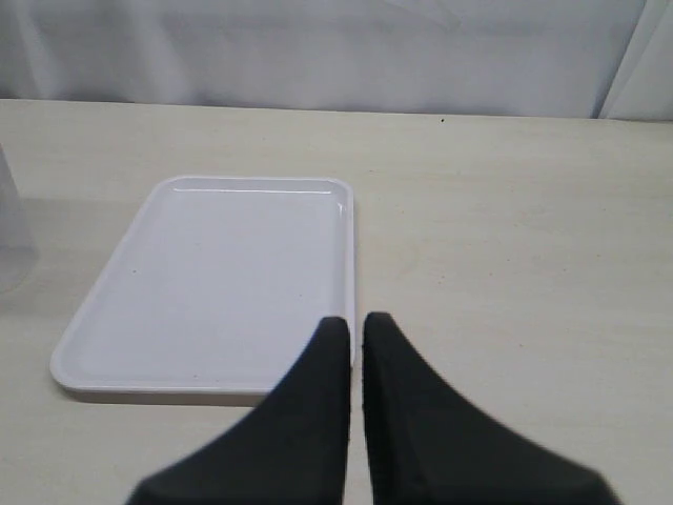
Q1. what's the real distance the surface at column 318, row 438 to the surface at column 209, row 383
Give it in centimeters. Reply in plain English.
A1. Measured in 3D, the distance from the surface at column 318, row 438 to the surface at column 209, row 383 is 28.9 centimeters.

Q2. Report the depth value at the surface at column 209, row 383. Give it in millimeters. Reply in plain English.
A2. The distance between the lens and the surface at column 209, row 383 is 334 millimeters.

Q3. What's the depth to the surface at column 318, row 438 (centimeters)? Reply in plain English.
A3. The z-distance from the camera to the surface at column 318, row 438 is 6.6 centimeters.

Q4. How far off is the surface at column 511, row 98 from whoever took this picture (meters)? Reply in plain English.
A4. The range from the camera to the surface at column 511, row 98 is 0.714 meters.

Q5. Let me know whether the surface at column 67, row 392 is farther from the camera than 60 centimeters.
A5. No

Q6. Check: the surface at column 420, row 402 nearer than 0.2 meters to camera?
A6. Yes

